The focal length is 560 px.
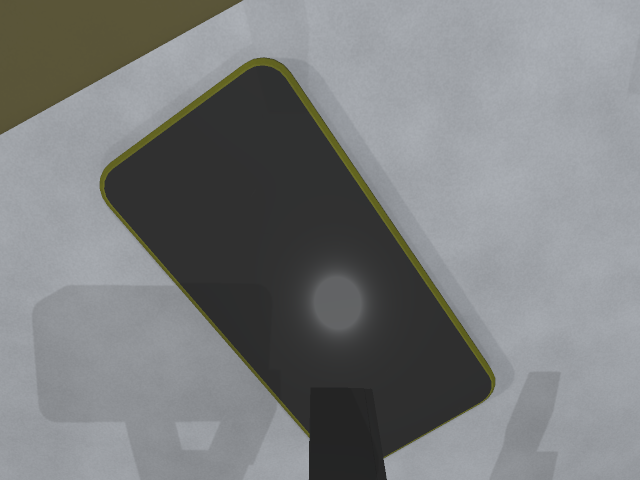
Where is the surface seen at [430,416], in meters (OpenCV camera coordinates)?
(0.042, 0.067, 0.215)

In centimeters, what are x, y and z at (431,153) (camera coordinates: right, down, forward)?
(3.7, -2.9, 18.8)

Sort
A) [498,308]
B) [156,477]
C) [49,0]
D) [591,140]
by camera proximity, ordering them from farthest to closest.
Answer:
[156,477], [498,308], [591,140], [49,0]

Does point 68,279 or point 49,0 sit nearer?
point 49,0

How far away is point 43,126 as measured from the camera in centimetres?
18.0

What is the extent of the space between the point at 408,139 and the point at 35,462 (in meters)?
0.191

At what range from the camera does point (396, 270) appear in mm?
193

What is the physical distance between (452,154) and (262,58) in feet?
0.228

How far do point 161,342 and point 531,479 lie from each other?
6.45 inches

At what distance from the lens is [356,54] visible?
0.577 feet

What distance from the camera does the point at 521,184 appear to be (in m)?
0.193

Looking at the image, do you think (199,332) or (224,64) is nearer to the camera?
(224,64)

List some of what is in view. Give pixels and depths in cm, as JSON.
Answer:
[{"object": "phone", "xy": [295, 256], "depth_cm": 19.0}]

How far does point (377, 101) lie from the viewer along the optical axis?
18.1 cm

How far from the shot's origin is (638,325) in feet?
0.704

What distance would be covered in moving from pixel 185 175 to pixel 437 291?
0.094 m

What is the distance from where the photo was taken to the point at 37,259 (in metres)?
0.195

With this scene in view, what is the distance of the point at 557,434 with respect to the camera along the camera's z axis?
0.758 feet
